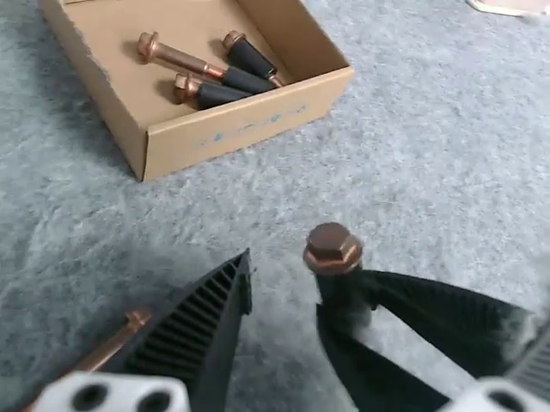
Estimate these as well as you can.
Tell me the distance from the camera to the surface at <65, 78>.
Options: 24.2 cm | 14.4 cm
24.2 cm
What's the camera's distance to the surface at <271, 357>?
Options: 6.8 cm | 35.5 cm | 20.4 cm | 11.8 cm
20.4 cm
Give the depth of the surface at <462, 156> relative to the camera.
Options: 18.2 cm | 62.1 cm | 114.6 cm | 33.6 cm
33.6 cm
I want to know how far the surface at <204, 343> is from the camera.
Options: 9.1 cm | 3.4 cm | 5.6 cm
9.1 cm
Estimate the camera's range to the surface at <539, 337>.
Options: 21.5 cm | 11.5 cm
11.5 cm
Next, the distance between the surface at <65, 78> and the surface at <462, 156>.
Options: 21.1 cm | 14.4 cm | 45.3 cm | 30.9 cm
30.9 cm
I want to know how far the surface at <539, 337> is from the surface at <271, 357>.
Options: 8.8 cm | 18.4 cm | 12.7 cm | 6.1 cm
12.7 cm
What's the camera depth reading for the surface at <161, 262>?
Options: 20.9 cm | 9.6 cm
20.9 cm
